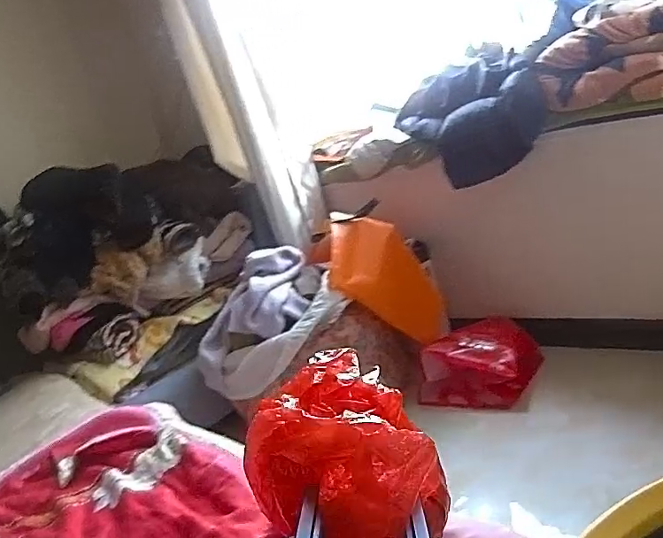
the depth at the point at (599, 264)?
A. 4.5 feet
B. 6.4 feet
=> A.
Camera-to-point at (319, 373) range?
A. 0.7 feet
B. 0.5 feet
=> B.
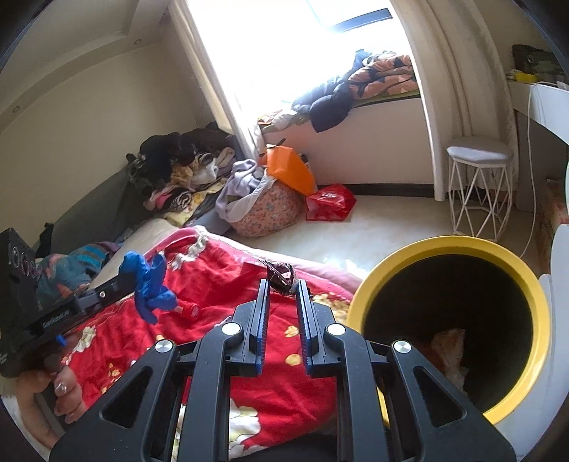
the depth at the point at (289, 407)?
A. 0.3 feet
B. 1.3 feet
C. 0.6 feet
=> C.
Camera-to-point at (106, 232) range?
A. 1.3 feet
B. 2.7 feet
C. 5.3 feet
D. 10.6 feet
=> C.
